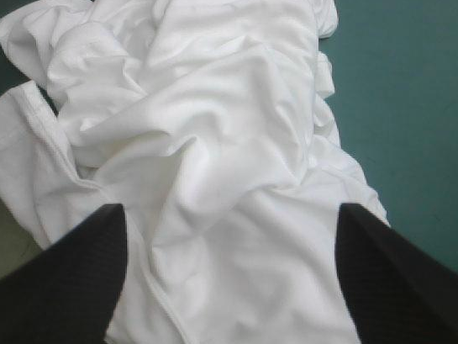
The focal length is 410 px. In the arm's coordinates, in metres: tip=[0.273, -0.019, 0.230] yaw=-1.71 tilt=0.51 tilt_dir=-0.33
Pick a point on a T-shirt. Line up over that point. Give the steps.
T-shirt: pixel (209, 110)
Spot straight below the gripper: (215, 209)
Offset right in the picture: about -0.002 m
Offset up in the picture: about 0.052 m
Picture right, in the arm's axes = (cos(yaw), sin(yaw)) = (cos(-1.71), sin(-1.71)) = (-0.139, -0.990)
Picture up, in the arm's axes = (-sin(yaw), cos(yaw)) = (0.990, -0.139)
Move = offset right * picture right + offset up * picture up = -0.002 * (-0.139, -0.990) + 0.052 * (0.990, -0.139) = (0.052, -0.005) m
Target = tip + move = (0.273, -0.019) + (0.052, -0.005) = (0.325, -0.024) m
Distance to move = sqrt(0.052^2 + (-0.005)^2) = 0.052 m
Lined up already (within 0.02 m)? 0.052 >= 0.02, so no
